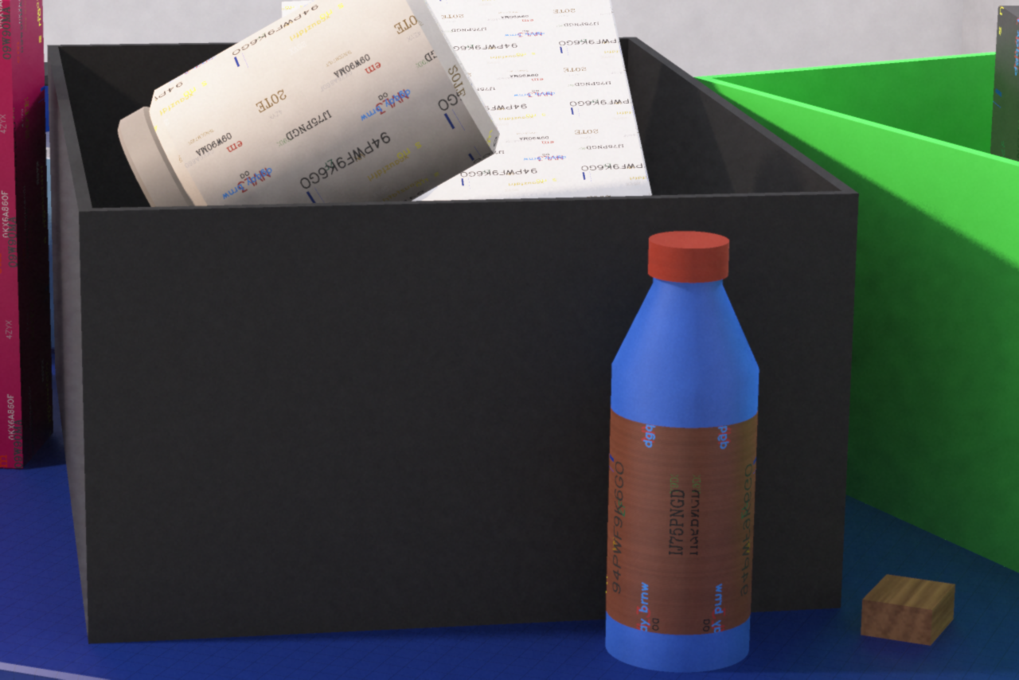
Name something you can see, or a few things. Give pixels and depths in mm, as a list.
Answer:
- bottle (682, 468): 1116 mm

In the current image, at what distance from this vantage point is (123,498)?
3.756 ft

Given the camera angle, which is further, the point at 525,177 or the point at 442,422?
the point at 525,177

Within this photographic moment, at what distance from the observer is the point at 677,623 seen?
1131mm

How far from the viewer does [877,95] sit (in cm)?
147.8

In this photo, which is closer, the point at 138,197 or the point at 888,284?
the point at 888,284

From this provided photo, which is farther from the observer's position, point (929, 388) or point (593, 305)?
point (929, 388)

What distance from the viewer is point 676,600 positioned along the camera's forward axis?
3.703 feet

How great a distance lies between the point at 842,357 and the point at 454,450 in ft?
0.52

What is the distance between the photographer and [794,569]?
3.941 ft

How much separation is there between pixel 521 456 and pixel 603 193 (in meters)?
0.16

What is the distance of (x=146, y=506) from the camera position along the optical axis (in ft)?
3.76

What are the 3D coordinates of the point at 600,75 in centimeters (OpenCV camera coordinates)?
(4.1, -12.0, 136.1)

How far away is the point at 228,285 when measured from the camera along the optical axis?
1.13 m

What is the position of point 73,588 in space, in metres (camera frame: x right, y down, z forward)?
(-0.177, 0.101, 1.219)

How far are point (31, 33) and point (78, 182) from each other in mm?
218

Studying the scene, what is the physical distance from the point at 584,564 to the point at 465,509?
2.13 inches

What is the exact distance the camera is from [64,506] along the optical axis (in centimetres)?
132.5
